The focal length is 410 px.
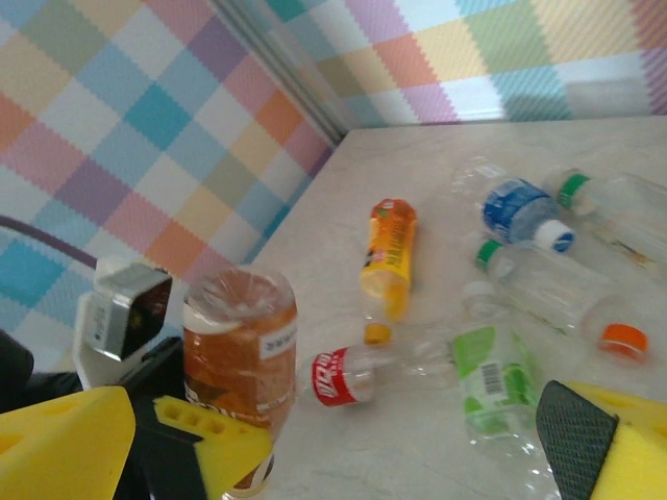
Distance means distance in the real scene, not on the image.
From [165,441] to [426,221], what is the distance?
45.6 cm

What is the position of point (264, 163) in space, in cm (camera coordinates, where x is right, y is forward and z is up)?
(-13.7, 86.9, 18.8)

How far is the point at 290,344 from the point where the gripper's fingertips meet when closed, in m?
0.121

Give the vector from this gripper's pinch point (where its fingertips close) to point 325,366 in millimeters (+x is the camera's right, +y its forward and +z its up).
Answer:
(-5, 360, -92)

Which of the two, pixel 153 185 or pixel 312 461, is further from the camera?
pixel 153 185

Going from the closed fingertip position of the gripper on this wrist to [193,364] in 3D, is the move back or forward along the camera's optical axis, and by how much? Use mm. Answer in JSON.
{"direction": "forward", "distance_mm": 113}

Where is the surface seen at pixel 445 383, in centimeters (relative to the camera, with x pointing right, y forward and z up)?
(12.0, 41.9, -13.6)

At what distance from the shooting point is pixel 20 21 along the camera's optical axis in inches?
23.62

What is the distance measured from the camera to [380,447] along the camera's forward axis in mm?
424

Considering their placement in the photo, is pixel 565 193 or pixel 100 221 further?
pixel 100 221

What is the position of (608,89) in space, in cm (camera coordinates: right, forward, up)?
(32.1, 46.5, 18.7)

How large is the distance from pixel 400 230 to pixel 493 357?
0.735 feet

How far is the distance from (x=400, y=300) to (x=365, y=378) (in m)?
0.117

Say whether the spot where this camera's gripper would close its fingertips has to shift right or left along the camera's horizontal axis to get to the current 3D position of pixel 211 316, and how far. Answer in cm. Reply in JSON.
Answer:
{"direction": "left", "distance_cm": 5.6}

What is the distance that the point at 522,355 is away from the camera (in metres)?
0.346

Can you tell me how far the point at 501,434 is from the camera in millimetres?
315

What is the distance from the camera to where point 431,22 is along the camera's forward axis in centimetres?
53.6

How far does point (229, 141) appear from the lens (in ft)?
2.676

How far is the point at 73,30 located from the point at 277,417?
0.707 m

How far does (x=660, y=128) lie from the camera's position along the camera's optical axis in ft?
1.421

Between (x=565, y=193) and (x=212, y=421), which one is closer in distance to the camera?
(x=212, y=421)

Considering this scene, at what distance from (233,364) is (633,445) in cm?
16.5

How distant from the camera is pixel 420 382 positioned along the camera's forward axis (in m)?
0.437

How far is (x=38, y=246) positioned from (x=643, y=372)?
813 millimetres

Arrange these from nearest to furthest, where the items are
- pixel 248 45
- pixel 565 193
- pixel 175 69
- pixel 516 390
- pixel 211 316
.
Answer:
pixel 211 316, pixel 516 390, pixel 565 193, pixel 175 69, pixel 248 45

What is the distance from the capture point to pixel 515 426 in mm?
311

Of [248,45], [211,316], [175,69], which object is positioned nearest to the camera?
[211,316]
